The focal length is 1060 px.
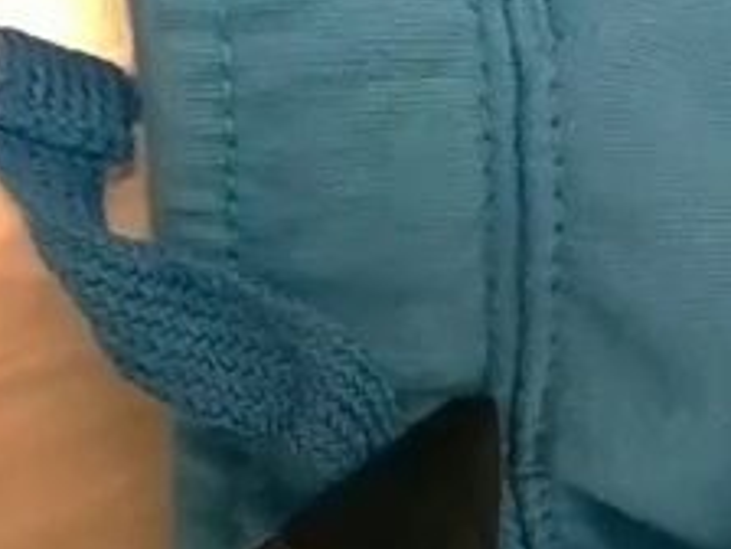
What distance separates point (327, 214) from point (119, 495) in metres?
0.033

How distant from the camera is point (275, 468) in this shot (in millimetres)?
103

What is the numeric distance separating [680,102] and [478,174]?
28 millimetres

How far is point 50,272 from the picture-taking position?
10.5 centimetres

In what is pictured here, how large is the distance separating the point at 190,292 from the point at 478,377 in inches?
1.19

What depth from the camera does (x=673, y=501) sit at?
114 mm

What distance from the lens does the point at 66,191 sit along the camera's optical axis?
0.334 ft

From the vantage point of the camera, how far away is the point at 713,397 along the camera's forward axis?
0.382 feet

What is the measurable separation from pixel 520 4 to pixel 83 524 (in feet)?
0.224

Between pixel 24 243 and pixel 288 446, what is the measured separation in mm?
31

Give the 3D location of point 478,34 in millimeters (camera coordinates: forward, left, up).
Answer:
(112, -12, 25)

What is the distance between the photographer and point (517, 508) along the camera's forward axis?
0.360ft

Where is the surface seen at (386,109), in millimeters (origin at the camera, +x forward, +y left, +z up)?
(109, -3, 17)

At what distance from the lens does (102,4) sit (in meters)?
0.108

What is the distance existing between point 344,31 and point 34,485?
2.06 inches

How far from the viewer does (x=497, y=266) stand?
11.0cm

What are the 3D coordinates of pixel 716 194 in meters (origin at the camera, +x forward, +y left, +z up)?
(0.118, -0.041, 0.009)

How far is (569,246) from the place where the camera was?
0.112 meters
